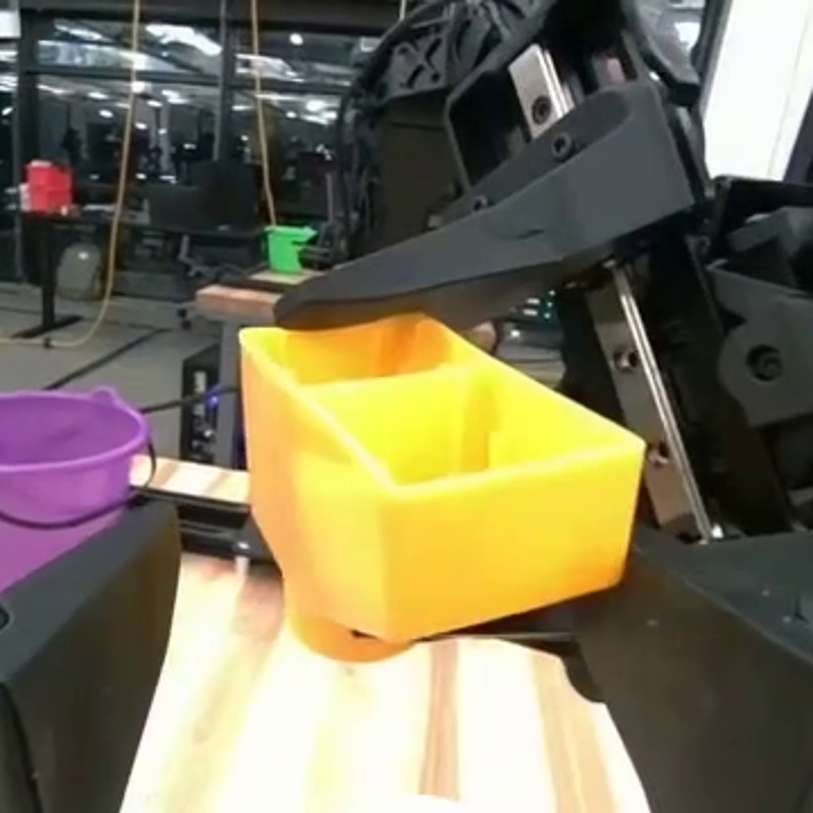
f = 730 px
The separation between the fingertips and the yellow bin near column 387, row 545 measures 2.4 centimeters.
